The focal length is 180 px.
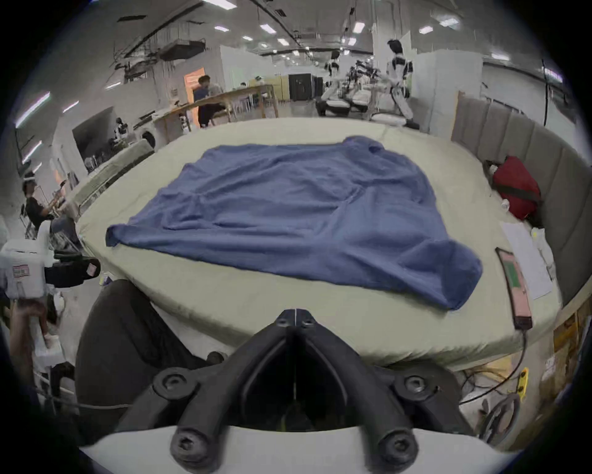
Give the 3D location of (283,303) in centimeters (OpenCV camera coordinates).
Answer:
(-1.4, 7.4, 18.7)

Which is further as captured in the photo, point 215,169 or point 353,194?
point 215,169

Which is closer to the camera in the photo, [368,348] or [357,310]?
[368,348]

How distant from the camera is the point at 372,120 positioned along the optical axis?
1.929 metres

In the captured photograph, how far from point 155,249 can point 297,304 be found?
268mm

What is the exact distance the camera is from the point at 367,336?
153 mm

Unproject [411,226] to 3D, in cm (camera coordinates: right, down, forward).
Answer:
(17.6, -1.7, 23.0)

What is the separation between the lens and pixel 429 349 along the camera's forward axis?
0.418 ft

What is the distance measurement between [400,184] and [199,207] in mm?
400

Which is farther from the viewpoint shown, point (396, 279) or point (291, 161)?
point (291, 161)

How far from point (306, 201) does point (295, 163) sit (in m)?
0.148

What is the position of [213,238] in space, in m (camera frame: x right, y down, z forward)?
(-0.125, 0.001, 0.248)

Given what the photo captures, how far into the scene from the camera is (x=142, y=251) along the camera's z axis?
0.251 m

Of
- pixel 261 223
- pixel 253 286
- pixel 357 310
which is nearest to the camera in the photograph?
pixel 357 310

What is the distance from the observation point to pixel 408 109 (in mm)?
1627

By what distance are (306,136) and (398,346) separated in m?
0.669

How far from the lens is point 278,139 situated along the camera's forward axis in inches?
22.60

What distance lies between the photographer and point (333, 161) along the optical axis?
38.7 cm

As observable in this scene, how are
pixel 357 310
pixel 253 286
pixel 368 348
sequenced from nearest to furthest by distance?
pixel 368 348 < pixel 357 310 < pixel 253 286

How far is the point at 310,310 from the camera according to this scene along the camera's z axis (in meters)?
0.179

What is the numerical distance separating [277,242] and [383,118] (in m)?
2.533

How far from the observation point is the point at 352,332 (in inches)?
6.21

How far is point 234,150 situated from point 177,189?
0.733 ft
